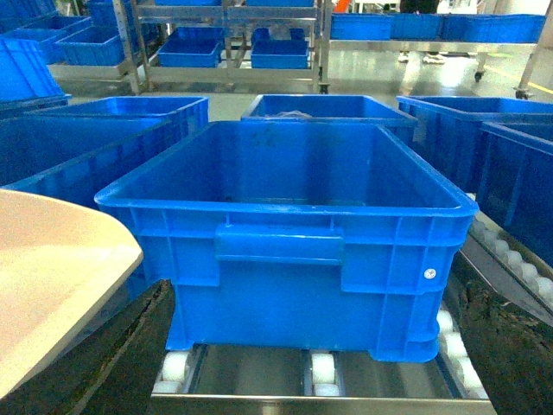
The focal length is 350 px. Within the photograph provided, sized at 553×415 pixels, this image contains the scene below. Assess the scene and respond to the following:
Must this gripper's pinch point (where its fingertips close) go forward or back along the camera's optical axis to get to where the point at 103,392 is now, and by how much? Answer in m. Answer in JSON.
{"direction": "back", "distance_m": 0.034}

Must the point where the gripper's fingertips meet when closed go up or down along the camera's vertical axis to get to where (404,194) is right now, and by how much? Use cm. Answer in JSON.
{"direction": "up", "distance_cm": 4.9}

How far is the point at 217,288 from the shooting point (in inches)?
12.25

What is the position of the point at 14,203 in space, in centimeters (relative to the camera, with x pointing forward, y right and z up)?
(26.4, -20.7, 0.9)

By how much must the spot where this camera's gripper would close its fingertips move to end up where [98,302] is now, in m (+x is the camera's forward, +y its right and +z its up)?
(0.129, -0.133, -0.036)

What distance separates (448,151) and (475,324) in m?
0.79

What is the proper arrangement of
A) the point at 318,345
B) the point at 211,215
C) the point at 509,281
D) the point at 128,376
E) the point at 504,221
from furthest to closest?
1. the point at 504,221
2. the point at 509,281
3. the point at 318,345
4. the point at 211,215
5. the point at 128,376

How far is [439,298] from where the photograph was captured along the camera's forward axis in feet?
1.01

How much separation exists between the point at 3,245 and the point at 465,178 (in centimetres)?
76.7

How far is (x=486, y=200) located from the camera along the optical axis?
67.5cm

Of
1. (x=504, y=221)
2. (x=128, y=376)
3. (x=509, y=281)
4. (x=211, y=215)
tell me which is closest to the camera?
(x=128, y=376)

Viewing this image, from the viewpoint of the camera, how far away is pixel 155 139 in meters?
0.61

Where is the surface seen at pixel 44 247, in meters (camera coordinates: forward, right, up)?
(0.273, -0.190, -0.026)

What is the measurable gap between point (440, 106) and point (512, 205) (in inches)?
12.17

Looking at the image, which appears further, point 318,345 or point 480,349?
point 318,345

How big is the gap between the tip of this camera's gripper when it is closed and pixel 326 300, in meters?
0.22

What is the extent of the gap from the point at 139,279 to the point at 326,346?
7.42 inches

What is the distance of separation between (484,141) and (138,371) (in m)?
0.76

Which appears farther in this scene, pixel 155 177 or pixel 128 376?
pixel 155 177

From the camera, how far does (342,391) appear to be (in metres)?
0.30

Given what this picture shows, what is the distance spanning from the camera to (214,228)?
283 millimetres

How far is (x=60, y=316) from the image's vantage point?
215 millimetres

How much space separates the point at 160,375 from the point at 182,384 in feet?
0.08

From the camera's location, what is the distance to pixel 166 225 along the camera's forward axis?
0.28m

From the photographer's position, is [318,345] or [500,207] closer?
[318,345]

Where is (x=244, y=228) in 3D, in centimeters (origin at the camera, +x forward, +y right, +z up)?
(27.5, -3.1, -1.1)

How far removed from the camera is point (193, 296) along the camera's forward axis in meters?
0.32
